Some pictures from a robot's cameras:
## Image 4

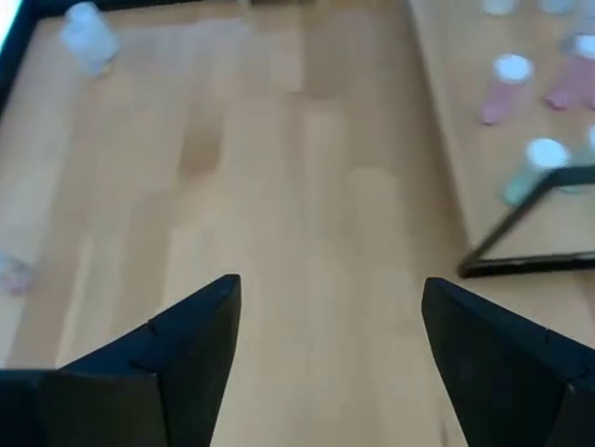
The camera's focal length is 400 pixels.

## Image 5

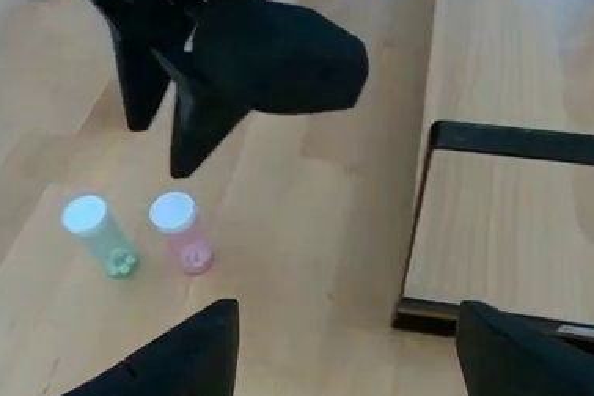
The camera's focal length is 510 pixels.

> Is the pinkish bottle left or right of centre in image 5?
left
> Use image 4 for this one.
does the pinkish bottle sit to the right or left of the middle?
right
